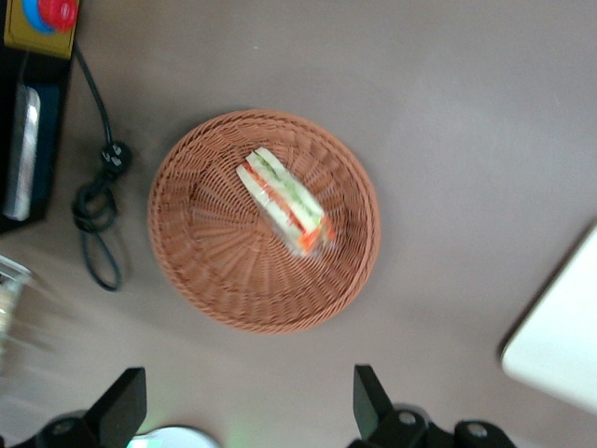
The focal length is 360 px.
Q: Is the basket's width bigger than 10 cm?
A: Yes
